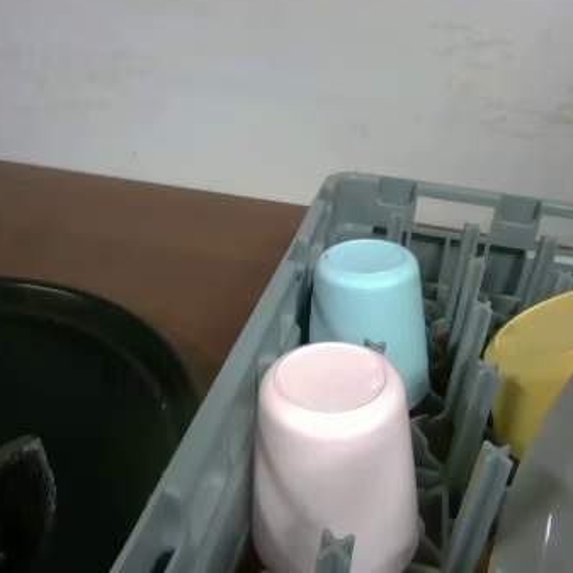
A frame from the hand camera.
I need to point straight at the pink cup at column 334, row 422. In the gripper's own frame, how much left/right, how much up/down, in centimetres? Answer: right: 0.8 centimetres and down: 6.1 centimetres
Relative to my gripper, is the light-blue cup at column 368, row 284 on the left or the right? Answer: right
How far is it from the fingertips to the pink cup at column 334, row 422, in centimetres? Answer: 10.4 centimetres
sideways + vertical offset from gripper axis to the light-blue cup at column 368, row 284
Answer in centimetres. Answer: right: 2.8 centimetres and down: 5.6 centimetres
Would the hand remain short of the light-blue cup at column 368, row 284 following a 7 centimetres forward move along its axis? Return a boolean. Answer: true
